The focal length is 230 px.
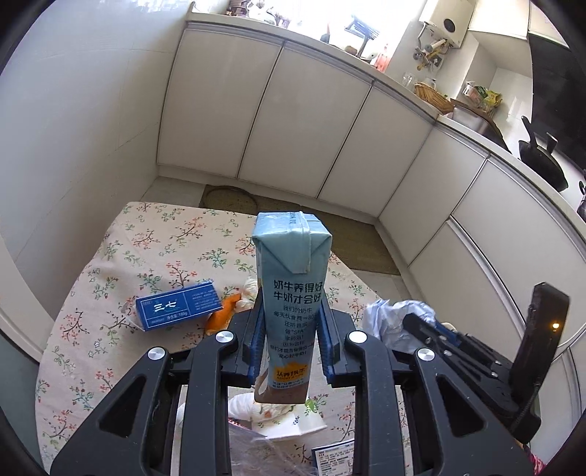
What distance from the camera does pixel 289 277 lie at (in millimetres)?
94

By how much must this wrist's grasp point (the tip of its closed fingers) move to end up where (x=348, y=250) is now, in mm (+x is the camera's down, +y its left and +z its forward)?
(17, -261, 913)

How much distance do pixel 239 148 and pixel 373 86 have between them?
2.113 feet

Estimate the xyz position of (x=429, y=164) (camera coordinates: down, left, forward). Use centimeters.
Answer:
(-36.5, -66.6, 91.6)

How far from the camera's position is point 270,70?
2.248 ft

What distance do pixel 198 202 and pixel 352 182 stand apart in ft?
2.41

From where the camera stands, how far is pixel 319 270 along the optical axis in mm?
94

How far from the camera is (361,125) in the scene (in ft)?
2.89

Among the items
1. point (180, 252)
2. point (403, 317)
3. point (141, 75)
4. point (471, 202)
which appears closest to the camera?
point (403, 317)

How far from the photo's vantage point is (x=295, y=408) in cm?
21.0

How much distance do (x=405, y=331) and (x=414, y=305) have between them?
0.03m

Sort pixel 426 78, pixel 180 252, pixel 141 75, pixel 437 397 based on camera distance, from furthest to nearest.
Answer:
pixel 426 78, pixel 141 75, pixel 180 252, pixel 437 397

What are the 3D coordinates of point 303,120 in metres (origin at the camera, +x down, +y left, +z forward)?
(-0.494, -0.043, 0.844)

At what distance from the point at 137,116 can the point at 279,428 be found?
0.86m

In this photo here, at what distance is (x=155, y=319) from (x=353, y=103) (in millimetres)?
988

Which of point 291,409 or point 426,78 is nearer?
point 291,409

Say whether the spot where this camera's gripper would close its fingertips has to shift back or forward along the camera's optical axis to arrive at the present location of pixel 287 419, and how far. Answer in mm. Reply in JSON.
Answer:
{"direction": "forward", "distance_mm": 70}

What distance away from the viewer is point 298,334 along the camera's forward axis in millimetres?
97

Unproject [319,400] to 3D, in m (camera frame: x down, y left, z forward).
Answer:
(0.231, -0.039, 0.265)

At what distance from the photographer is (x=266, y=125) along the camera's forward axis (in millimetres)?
843

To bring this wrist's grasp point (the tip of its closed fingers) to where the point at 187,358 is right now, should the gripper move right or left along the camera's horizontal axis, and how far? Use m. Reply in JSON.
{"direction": "left", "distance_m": 0.038}

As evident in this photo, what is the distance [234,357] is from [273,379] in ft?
0.13

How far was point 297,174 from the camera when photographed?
1.02 m

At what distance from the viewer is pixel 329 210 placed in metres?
1.20

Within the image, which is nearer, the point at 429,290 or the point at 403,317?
the point at 403,317

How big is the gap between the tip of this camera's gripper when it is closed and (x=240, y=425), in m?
0.18

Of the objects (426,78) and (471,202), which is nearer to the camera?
(471,202)
